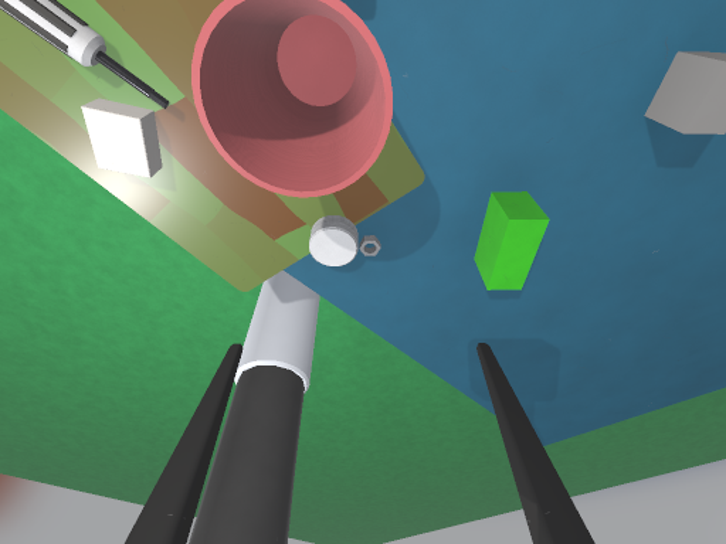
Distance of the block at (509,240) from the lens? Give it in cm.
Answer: 25.3 cm
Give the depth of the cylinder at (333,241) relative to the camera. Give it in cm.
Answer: 27.7 cm
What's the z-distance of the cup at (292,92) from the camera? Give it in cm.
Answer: 22.2 cm
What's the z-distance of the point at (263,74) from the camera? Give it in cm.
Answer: 19.0 cm
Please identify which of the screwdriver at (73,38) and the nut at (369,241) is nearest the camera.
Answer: the screwdriver
